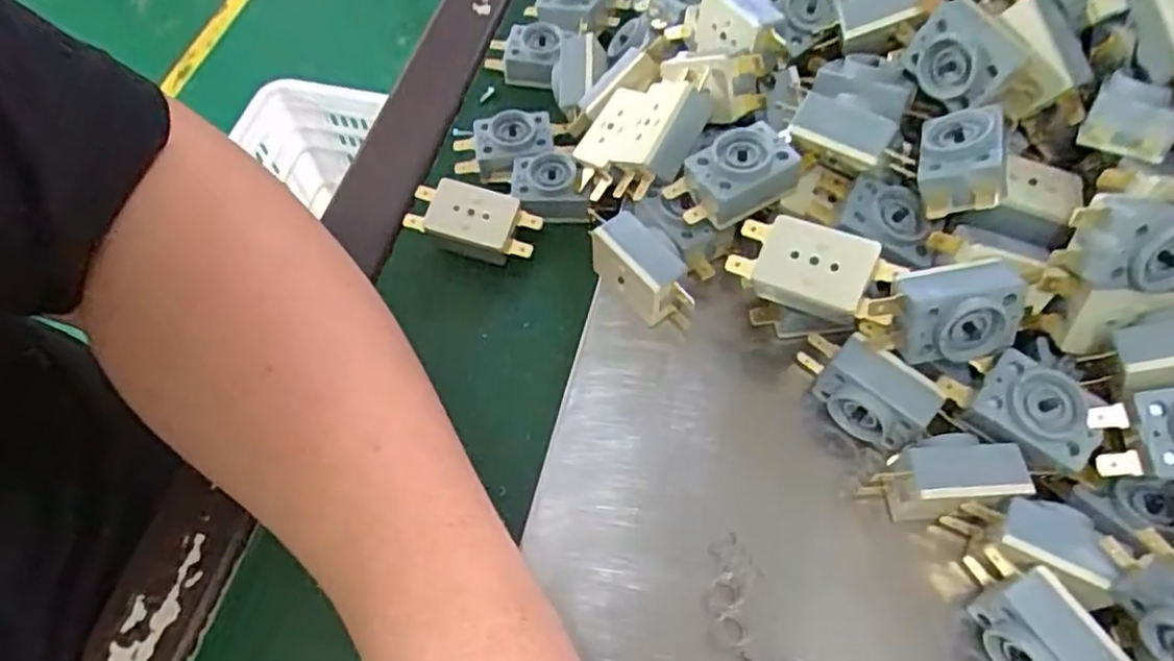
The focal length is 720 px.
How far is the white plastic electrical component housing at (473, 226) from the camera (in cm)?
31.8
